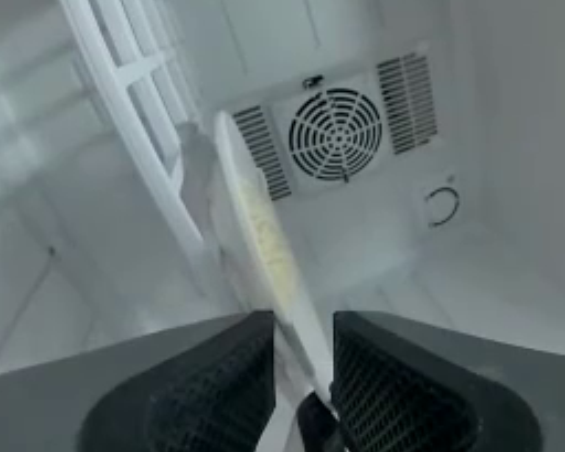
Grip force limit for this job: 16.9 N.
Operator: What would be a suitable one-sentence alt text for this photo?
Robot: A gripper holds a pale, thin-edged dish inside a white appliance-like interior.
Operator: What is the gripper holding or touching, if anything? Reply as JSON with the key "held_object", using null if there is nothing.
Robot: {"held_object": "white plate"}
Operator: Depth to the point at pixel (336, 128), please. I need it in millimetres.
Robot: 258 millimeters
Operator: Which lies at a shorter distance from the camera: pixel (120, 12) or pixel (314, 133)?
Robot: pixel (120, 12)
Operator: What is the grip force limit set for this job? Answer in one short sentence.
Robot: The grip force limit is 16.9 N.
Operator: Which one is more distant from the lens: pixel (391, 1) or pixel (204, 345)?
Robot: pixel (391, 1)
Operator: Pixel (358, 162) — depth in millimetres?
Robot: 280 millimeters
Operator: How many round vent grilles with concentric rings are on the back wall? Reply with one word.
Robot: One
